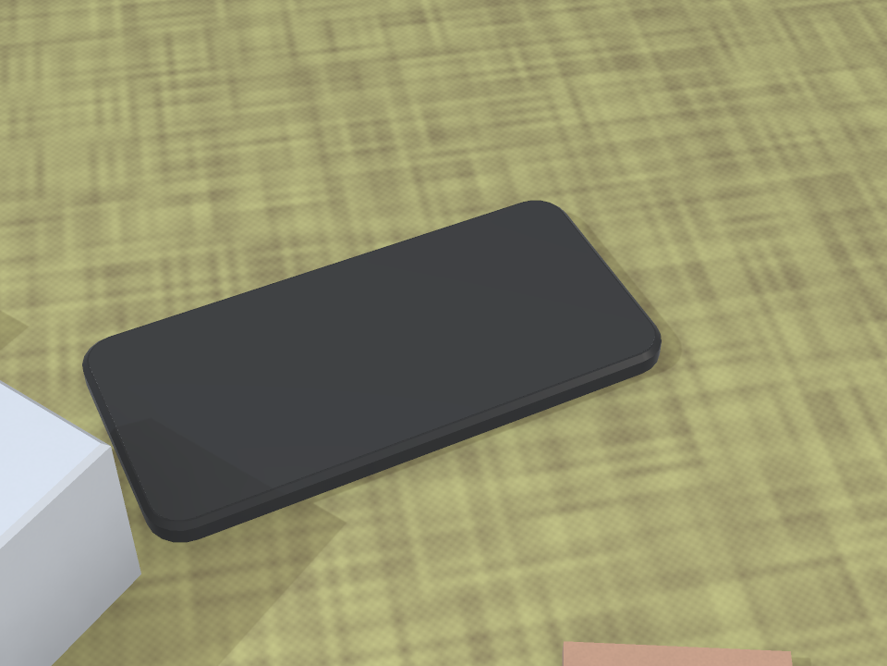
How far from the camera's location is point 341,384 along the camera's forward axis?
0.42m

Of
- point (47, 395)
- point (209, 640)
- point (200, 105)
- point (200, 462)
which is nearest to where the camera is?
point (209, 640)

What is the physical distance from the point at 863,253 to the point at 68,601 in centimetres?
25.4

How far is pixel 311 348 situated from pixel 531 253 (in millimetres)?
73

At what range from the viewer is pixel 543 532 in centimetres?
39.3

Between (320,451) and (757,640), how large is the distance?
120mm

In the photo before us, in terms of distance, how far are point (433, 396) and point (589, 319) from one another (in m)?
0.05

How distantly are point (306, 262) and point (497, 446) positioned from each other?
0.295ft

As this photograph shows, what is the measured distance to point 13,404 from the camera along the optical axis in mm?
352

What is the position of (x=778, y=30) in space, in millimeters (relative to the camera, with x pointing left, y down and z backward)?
(-118, -107, -543)

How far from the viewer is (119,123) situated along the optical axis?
505 millimetres

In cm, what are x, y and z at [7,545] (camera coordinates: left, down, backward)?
(9.3, 4.5, -32.8)

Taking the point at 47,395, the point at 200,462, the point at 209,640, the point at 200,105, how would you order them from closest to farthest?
1. the point at 209,640
2. the point at 200,462
3. the point at 47,395
4. the point at 200,105

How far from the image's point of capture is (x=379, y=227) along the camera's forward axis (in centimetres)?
47.1

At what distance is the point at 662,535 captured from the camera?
392 mm

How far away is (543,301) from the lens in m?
0.44

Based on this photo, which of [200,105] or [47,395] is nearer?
[47,395]

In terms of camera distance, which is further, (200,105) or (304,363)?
(200,105)

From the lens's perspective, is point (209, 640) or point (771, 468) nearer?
point (209, 640)

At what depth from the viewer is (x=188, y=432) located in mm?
404

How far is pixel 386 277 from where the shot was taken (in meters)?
0.45

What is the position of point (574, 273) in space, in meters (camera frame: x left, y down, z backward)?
(-0.038, -0.017, -0.446)

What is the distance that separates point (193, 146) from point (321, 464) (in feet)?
0.48
